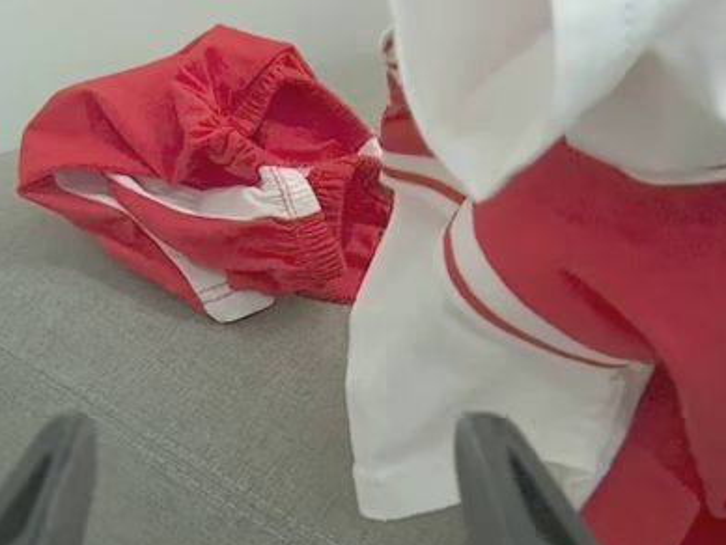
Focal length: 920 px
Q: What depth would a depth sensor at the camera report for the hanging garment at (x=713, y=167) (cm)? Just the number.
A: 18.4
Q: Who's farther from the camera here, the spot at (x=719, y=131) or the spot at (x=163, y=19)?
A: spot at (x=163, y=19)
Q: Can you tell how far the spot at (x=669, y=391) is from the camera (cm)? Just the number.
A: 23.8
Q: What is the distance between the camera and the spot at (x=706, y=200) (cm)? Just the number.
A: 21.0
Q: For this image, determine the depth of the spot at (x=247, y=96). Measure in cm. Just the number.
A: 48.9
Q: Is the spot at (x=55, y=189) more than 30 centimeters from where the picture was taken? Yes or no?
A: yes
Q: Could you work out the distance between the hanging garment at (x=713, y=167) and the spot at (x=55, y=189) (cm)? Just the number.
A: 33.1
